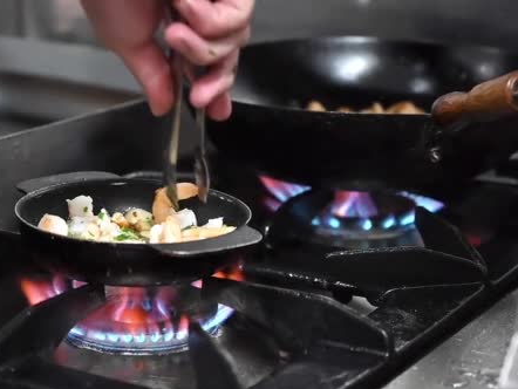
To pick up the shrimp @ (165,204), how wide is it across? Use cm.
2.1 cm

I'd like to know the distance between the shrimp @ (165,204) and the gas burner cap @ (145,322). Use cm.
10.8 cm

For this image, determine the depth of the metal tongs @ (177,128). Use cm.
106.3 cm

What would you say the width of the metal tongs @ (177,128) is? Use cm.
2.5 cm

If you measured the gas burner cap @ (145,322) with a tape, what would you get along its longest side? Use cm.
11.6 cm

